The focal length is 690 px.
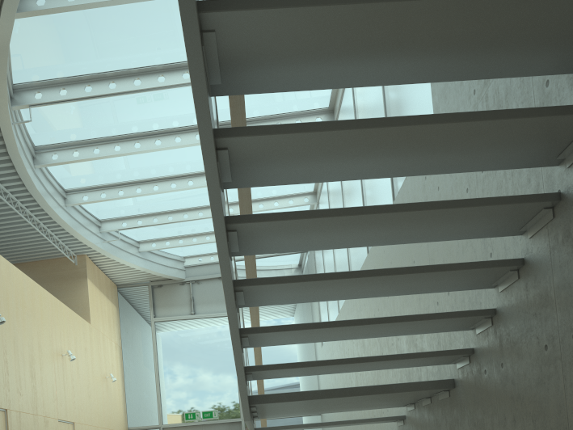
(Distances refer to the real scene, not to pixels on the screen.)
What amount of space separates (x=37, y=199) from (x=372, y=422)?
6804 millimetres

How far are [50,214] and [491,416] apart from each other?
9.27 metres

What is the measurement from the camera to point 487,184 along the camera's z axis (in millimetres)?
4232

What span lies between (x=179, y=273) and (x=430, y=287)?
44.7ft

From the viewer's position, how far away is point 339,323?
13.1 ft

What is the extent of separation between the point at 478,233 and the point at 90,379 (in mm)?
11057

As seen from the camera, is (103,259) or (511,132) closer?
(511,132)

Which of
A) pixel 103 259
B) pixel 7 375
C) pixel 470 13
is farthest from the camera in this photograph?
pixel 103 259

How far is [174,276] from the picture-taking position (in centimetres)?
1682

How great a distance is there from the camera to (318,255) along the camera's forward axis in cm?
1481

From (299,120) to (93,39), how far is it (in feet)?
12.0

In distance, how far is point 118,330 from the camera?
16455mm

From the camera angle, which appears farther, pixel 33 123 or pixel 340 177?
pixel 33 123

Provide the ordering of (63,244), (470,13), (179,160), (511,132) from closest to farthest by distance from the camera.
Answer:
(470,13) → (511,132) → (179,160) → (63,244)

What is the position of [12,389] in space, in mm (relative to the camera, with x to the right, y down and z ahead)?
(-3639, 2231, 8887)

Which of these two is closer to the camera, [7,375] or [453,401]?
[453,401]

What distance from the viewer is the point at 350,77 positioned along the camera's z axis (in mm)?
2770

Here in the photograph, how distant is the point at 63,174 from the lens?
1174 centimetres

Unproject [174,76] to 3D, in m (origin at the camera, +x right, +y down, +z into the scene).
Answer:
(-1.38, -1.61, 9.33)

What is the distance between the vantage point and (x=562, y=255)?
3209mm

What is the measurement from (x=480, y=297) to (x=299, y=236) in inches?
60.5

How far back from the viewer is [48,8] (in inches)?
298

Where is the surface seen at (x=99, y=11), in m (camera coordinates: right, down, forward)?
(-1.94, -2.01, 8.14)
